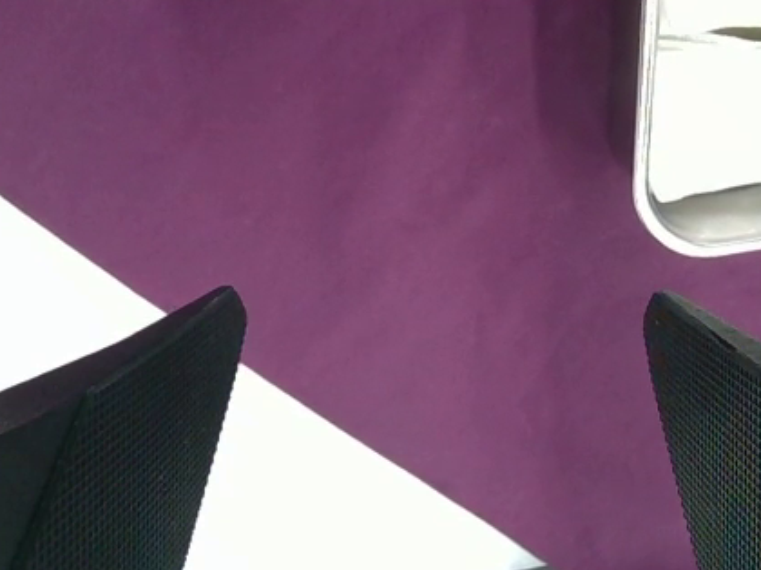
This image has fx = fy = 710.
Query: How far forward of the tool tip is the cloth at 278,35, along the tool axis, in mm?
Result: 107 mm
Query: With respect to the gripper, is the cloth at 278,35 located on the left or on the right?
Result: left
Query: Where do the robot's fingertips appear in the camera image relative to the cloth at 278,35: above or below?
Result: below
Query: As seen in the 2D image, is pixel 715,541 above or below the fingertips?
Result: below
